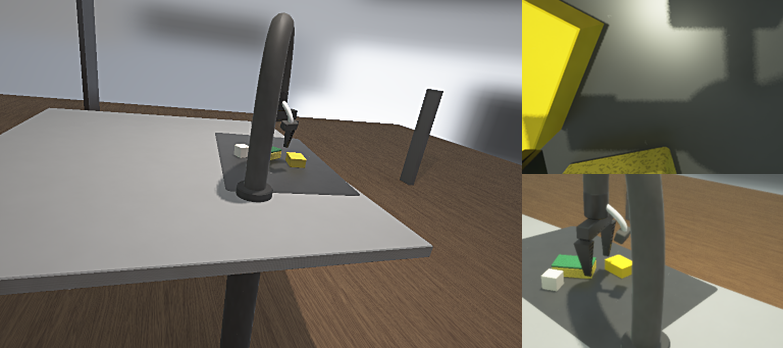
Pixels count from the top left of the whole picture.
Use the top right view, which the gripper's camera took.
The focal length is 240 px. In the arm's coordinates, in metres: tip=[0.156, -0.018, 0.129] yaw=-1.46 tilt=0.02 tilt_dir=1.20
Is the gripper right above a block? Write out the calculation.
Block: at (522, 59)
Spot straight below the gripper: (687, 110)
Gap right in the image ≈ -0.067 m
Gap up in the image ≈ 0.037 m
Image right, in the arm's axes = (cos(yaw), sin(yaw)) = (cos(-1.46), sin(-1.46)) = (0.111, -0.994)
Image up, in the arm's axes = (-sin(yaw), cos(yaw)) = (0.994, 0.111)
Move = gap right × image right + gap up × image up = -0.067 × (0.111, -0.994) + 0.037 × (0.994, 0.111) = (0.029, 0.071) m
Target = tip + move = (0.156, -0.018) + (0.029, 0.071) = (0.185, 0.053) m
Length of the move = √(0.029² + 0.071²) = 0.077 m
Lined up (within 0.02 m)? 0.077 ≥ 0.02, so no
